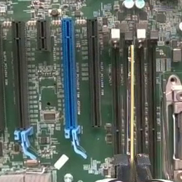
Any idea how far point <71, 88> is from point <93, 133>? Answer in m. It comes to 0.044 m.
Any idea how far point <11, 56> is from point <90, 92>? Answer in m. It comes to 0.074 m.
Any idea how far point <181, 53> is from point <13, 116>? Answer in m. It comes to 0.153 m.
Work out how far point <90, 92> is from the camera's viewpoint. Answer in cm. Roughly 23.0 cm from the viewpoint.
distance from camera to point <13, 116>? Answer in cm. Around 24.6 cm.
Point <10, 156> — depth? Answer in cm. 25.0 cm, roughly.
